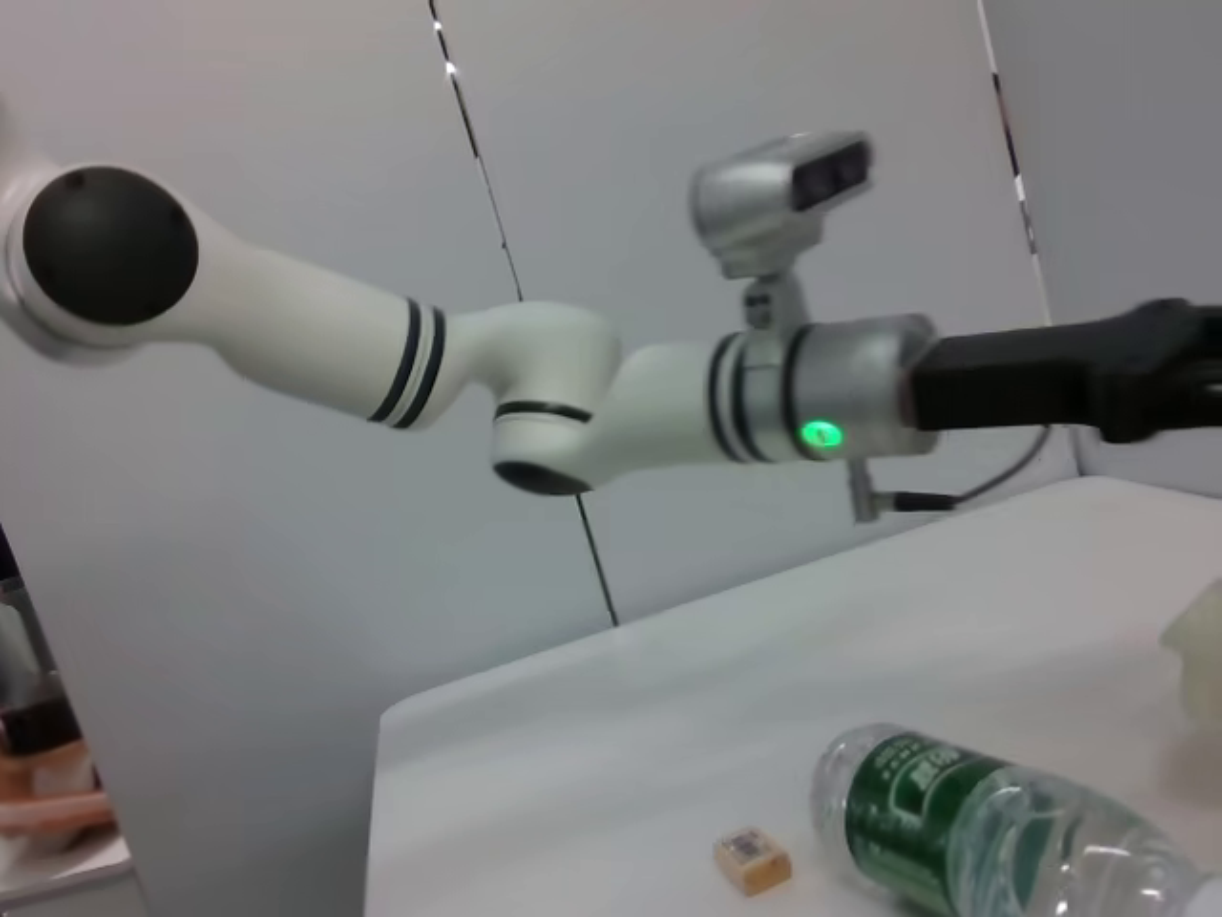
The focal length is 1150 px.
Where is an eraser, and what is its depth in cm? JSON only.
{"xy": [755, 862], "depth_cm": 48.2}
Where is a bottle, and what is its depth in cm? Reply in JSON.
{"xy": [993, 831], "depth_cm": 38.4}
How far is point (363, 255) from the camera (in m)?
0.84
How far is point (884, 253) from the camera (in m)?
0.90
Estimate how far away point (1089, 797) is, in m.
0.39
